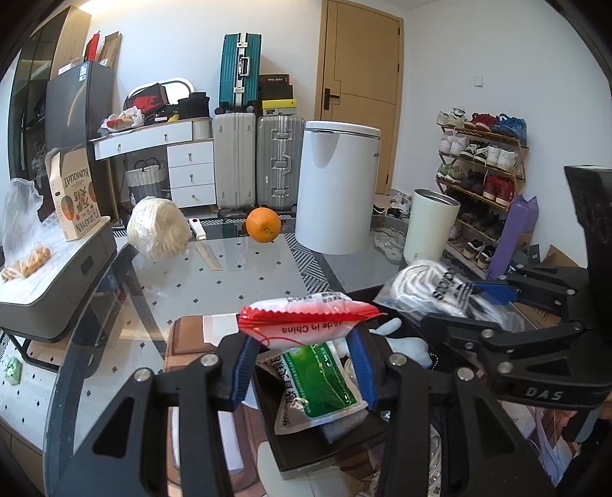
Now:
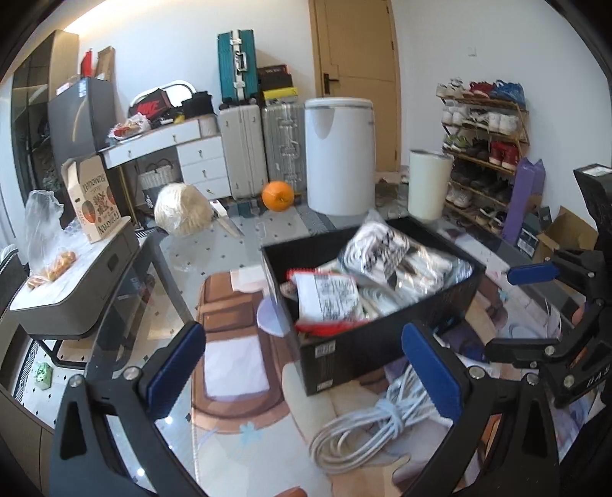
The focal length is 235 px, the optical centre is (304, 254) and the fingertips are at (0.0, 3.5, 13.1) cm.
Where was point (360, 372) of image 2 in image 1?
[343, 460]
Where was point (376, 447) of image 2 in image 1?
out of view
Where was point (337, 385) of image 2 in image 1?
[317, 471]
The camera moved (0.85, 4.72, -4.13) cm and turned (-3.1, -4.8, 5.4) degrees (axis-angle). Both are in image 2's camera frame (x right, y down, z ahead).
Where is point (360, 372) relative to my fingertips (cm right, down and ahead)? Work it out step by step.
In image 1: (343, 460)
Lens distortion: too large to triangulate
Estimated depth ≈ 16.9 cm
Right of the camera ≈ 4.5 cm
Down from the camera ≈ 9.6 cm
From the fingertips = (right, down, depth) − fingertips = (4.5, 9.6, 16.9) − (0.0, 3.5, 13.1) = (4.5, 6.1, 3.8) cm
Would closing now pinch that exact spot? no
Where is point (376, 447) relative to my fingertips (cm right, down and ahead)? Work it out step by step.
In image 1: out of view, so can't triangulate
Estimated depth ≈ 11.2 cm
Right of the camera ≈ 4.8 cm
Down from the camera ≈ 13.0 cm
From the fingertips = (right, down, depth) − fingertips = (4.8, 13.0, 11.2) − (0.0, 3.5, 13.1) = (4.8, 9.5, -1.9) cm
Would closing now pinch that exact spot? no
